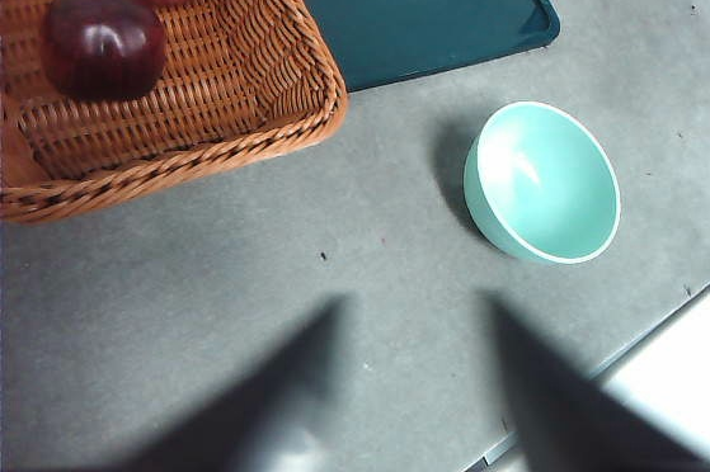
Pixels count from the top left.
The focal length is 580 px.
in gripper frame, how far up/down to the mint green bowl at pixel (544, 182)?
Down 10.3 centimeters

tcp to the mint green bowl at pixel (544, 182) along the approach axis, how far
33.0 centimeters

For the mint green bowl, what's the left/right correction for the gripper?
Right 10.3 centimeters

